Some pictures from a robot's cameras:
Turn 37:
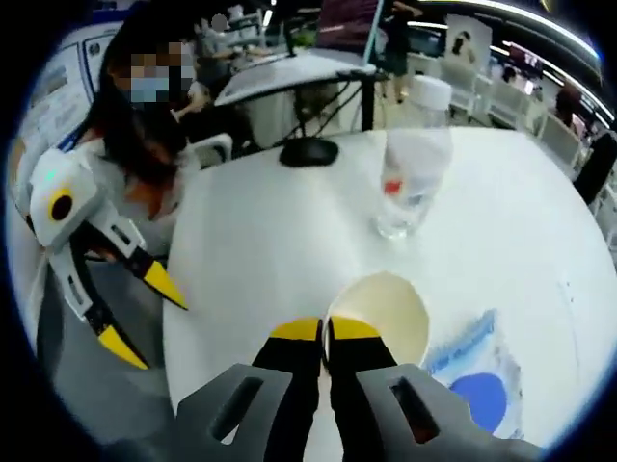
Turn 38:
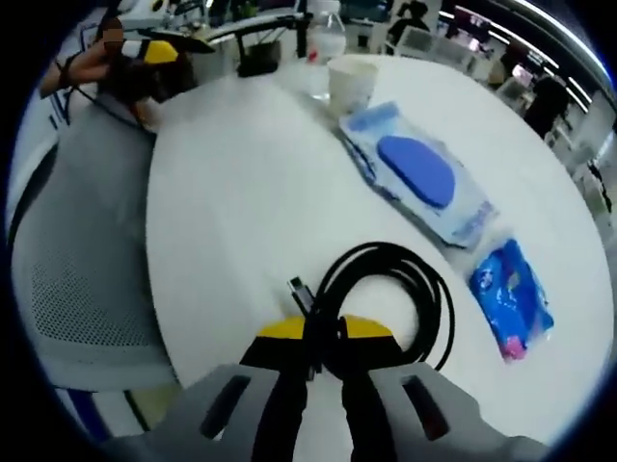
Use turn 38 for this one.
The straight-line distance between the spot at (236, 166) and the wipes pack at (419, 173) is 19.9 centimeters.
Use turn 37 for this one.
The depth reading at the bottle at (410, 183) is 15.4 centimeters.
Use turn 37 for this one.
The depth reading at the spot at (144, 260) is 12.3 centimeters.
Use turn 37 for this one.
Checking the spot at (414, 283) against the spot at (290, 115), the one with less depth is the spot at (414, 283).
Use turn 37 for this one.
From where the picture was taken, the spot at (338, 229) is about 24.1 centimeters away.
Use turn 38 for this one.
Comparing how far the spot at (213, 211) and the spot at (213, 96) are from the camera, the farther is the spot at (213, 96).
